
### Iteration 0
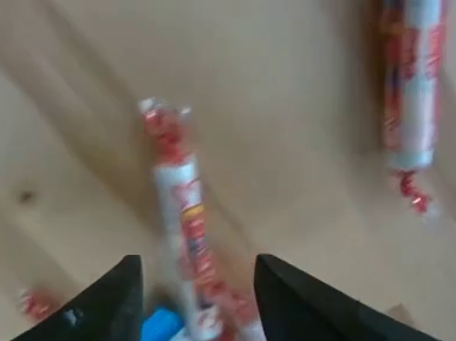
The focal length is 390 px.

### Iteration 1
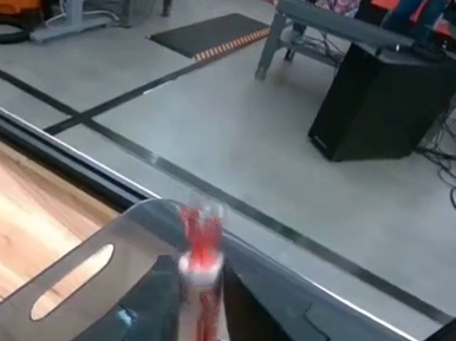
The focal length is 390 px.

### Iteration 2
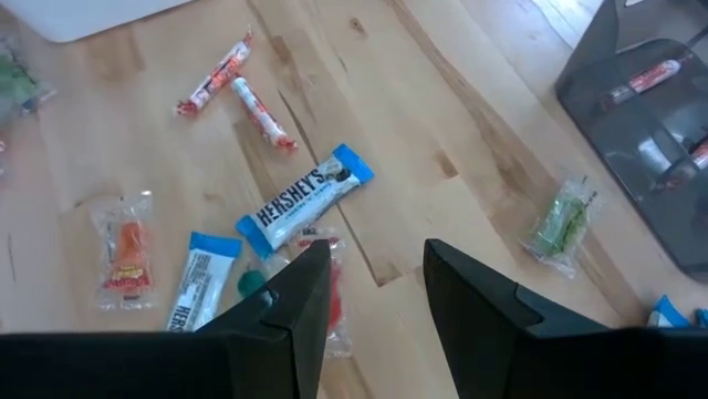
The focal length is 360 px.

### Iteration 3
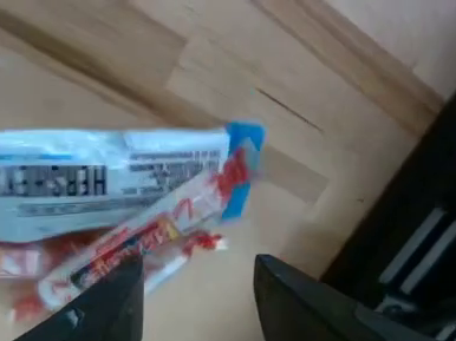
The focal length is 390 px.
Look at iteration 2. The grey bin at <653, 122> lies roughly 20 centimeters from the fingertips.
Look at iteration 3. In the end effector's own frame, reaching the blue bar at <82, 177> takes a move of 4 centimeters left, 3 centimeters up and 0 centimeters forward.
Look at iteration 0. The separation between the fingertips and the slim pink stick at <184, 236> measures 2 centimeters.
